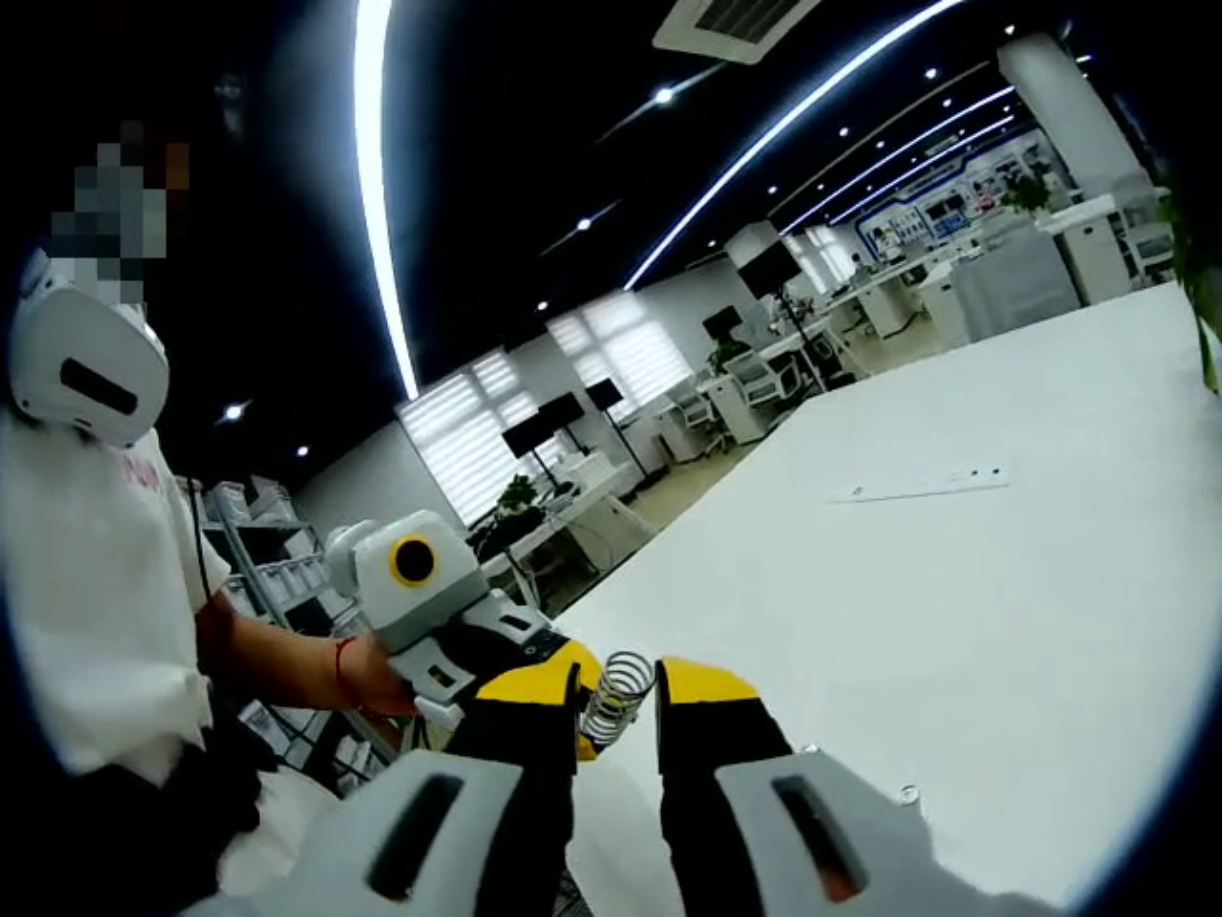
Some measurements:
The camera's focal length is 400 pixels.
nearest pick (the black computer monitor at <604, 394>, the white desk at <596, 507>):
white desk
